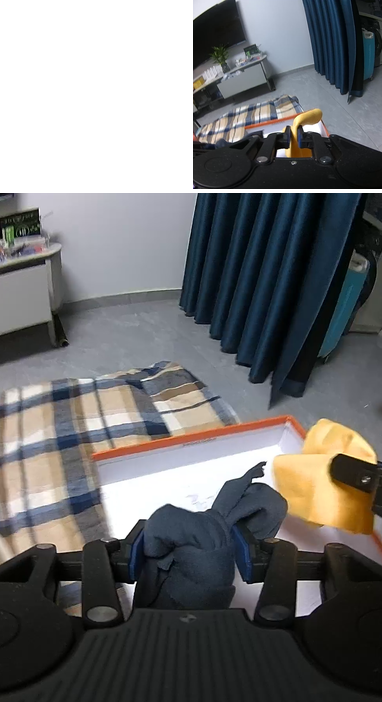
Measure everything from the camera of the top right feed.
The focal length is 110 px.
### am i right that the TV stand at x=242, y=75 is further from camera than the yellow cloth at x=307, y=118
yes

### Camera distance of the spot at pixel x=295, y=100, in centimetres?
~42.1 centimetres

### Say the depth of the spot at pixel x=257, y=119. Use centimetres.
~39.7 centimetres

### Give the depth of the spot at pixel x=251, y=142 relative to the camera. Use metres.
~0.075 metres

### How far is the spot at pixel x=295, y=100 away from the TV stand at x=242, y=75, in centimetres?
~89.3 centimetres

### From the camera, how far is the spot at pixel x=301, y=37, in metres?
~1.443 metres

